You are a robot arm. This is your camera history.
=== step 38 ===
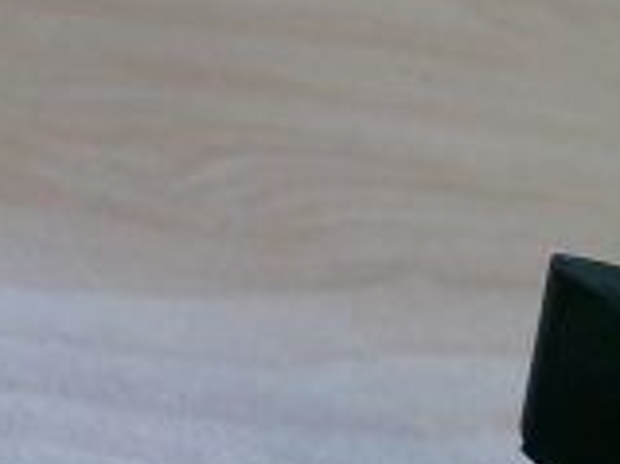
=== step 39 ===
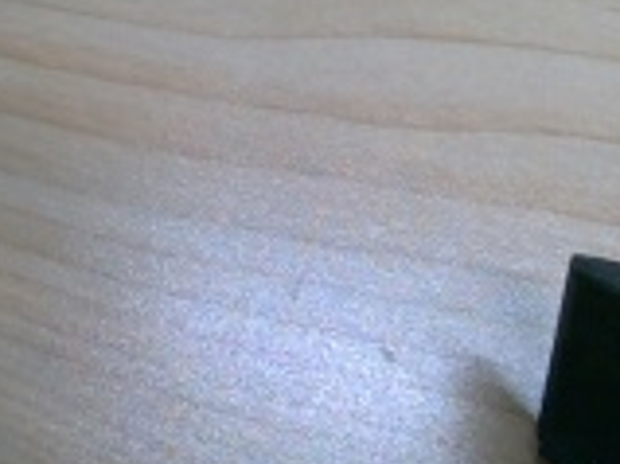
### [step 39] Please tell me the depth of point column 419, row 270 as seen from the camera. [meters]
0.115 m

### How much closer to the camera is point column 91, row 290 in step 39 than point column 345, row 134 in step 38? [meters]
0.099 m

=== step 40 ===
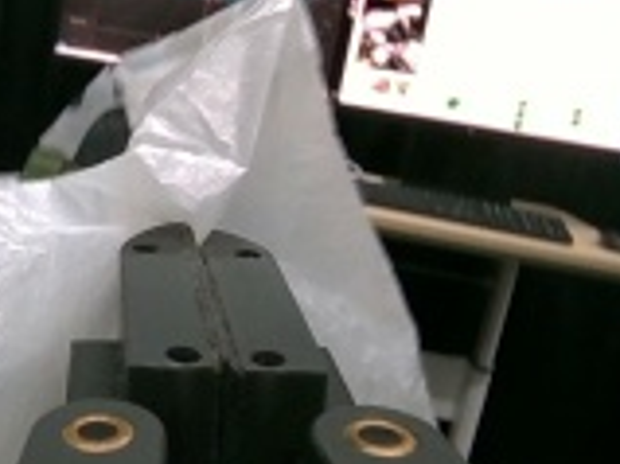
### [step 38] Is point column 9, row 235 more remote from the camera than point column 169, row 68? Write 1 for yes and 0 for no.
0

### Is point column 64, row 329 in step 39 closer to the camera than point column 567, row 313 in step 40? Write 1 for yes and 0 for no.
1

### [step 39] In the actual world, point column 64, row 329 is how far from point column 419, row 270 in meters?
0.046 m

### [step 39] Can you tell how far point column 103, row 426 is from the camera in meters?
0.097 m

